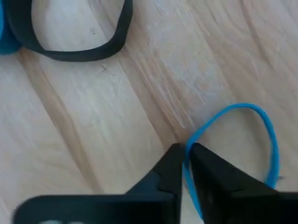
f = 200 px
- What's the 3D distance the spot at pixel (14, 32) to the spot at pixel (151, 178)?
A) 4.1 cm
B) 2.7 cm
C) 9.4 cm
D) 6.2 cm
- C
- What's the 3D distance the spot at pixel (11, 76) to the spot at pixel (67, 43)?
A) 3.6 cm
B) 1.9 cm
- A
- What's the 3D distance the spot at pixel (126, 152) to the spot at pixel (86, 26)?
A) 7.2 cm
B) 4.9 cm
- A
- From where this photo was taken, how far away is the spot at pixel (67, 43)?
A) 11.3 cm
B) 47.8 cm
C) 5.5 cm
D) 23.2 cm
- A
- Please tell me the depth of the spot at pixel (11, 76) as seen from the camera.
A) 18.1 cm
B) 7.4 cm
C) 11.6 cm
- C
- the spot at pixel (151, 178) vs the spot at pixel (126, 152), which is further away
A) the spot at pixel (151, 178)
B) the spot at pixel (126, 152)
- B
